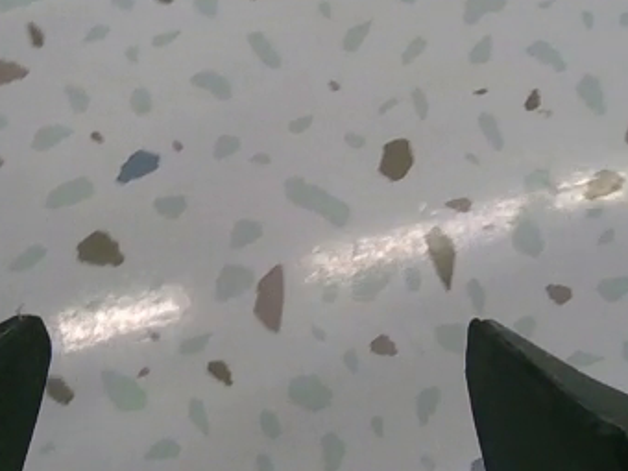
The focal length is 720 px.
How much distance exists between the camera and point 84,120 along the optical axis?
30.4cm

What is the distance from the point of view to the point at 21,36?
306 mm

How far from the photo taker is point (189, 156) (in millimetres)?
305

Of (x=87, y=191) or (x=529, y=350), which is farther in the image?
(x=87, y=191)

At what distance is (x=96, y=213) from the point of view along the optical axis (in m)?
0.299

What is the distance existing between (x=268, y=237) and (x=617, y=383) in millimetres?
159

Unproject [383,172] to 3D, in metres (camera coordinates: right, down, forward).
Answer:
(0.030, -0.027, 0.310)

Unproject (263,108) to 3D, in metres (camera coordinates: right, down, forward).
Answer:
(-0.022, -0.055, 0.310)

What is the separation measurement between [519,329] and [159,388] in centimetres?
15.2

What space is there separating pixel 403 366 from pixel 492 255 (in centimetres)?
6.0

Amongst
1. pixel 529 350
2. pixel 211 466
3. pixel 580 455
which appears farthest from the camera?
pixel 211 466

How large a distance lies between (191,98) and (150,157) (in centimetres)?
3.1

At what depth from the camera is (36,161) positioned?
0.300 meters

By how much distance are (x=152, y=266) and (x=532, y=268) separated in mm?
161

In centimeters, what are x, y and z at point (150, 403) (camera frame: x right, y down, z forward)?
(-6.6, 6.8, 29.1)

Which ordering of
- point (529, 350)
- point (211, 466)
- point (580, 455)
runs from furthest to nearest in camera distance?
1. point (211, 466)
2. point (529, 350)
3. point (580, 455)

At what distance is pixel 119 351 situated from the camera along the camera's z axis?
0.293 m

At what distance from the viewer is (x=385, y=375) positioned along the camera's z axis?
300 mm

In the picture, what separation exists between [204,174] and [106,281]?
0.198 feet

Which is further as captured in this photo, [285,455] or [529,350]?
[285,455]

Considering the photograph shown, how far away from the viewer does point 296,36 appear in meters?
0.315

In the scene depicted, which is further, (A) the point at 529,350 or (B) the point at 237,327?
(B) the point at 237,327

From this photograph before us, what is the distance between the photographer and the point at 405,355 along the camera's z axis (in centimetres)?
30.1
